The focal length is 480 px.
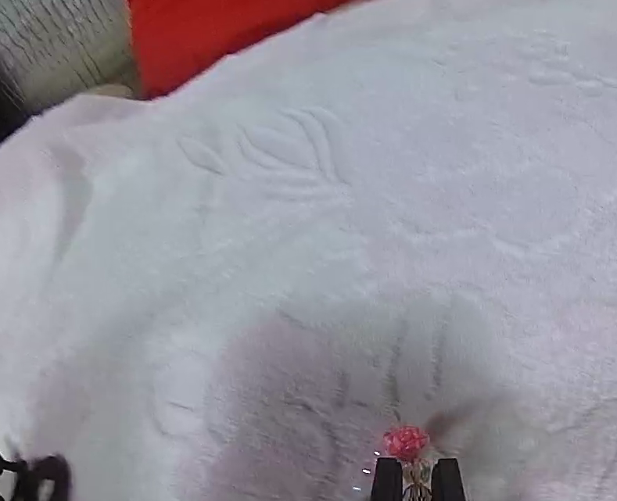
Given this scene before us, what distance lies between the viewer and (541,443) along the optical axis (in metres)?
0.126

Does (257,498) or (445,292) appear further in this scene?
(445,292)

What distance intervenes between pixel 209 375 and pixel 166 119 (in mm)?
350

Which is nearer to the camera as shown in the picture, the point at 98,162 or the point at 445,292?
the point at 445,292

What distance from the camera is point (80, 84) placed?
3.023ft

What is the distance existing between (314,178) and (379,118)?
5.8 centimetres

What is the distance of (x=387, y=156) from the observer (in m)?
0.250

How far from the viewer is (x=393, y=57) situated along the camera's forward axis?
1.114 feet

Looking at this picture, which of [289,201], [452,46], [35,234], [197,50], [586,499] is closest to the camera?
[586,499]

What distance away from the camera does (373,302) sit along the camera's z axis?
0.188 metres

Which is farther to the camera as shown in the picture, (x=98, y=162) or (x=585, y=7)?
(x=98, y=162)

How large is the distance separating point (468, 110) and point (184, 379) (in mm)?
203

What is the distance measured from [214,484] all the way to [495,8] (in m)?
0.396

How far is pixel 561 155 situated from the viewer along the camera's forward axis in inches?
7.98

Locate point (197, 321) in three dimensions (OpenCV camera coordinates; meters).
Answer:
(-0.053, 0.032, 0.224)

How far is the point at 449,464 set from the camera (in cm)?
10.5

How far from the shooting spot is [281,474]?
158 millimetres

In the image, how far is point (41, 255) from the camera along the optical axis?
415 mm

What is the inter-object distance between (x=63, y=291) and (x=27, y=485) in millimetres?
155

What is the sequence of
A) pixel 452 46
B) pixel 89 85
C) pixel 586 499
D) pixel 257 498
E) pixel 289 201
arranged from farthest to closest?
1. pixel 89 85
2. pixel 452 46
3. pixel 289 201
4. pixel 257 498
5. pixel 586 499

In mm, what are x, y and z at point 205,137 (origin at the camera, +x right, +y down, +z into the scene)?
(-86, -93, 383)

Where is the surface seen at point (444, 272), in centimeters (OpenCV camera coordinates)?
(5.3, 0.8, 18.4)

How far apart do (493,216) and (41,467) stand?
0.267 meters
